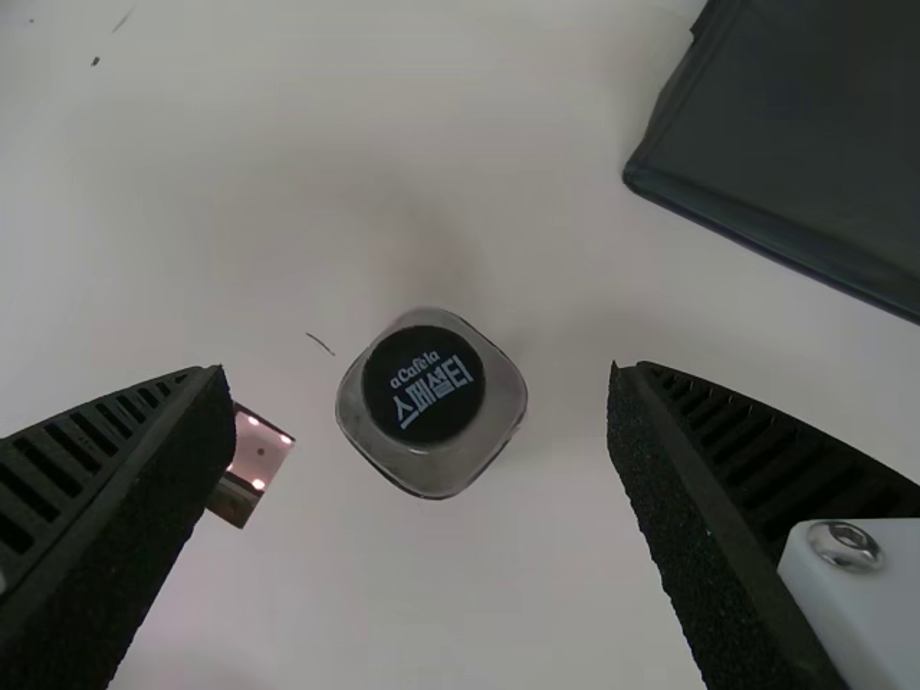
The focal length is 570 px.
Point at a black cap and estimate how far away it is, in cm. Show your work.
Pixel: (423, 377)
Edge pixels: (362, 385), (485, 385)
Size in pixels = 485 − 362 = 123 px
Physical size ≈ 3.7 cm
Distance from the camera = focal length × physical size ÷ size in pixels = 570 × 3.7 ÷ 123 = 17.1 cm
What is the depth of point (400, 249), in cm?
35.5
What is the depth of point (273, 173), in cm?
36.5
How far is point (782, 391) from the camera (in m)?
0.34
